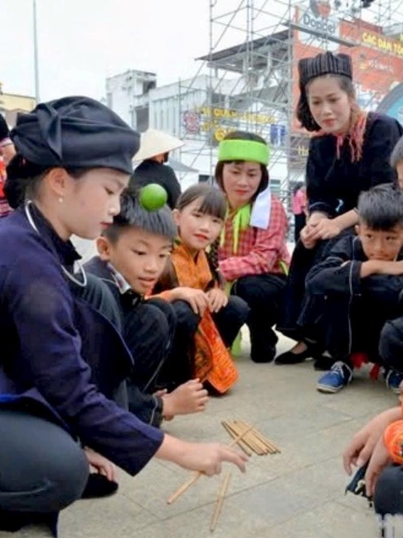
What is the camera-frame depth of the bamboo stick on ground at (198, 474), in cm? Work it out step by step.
Opposite edges: (166, 503), (251, 426)
Physical span across the view ≈ 28.7 cm
Apparent span = √((251 - 166)² + (503 - 426)²) = 115 px
Focal length ≈ 690 px
Depth = focal length · physical span / apparent span = 690 · 28.7 / 115 = 172.2 cm
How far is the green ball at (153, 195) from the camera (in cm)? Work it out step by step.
Opposite edges: (138, 197), (167, 197)
Physical span across the view ≈ 9.1 cm
Apparent span = 167 - 138 = 29 px
Depth = focal length · physical span / apparent span = 690 · 9.1 / 29 = 216.5 cm
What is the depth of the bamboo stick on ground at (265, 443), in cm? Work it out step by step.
Opposite edges: (249, 430), (277, 453)
Physical span across the view ≈ 11.1 cm
Apparent span = √((277 - 249)² + (453 - 430)²) = 36 px
Depth = focal length · physical span / apparent span = 690 · 11.1 / 36 = 212.8 cm
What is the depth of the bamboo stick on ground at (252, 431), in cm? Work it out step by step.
Opposite edges: (243, 424), (269, 455)
Physical span across the view ≈ 12.0 cm
Apparent span = √((269 - 243)² + (455 - 424)²) = 40 px
Depth = focal length · physical span / apparent span = 690 · 12.0 / 40 = 207.0 cm
